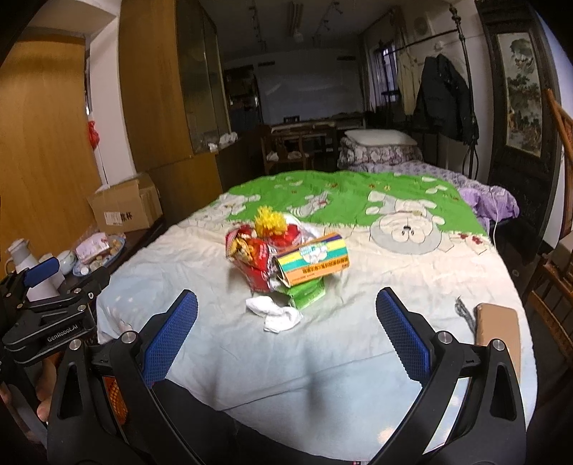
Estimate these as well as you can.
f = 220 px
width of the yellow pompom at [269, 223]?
Around 1.9 inches
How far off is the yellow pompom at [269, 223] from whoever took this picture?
Around 13.3 inches
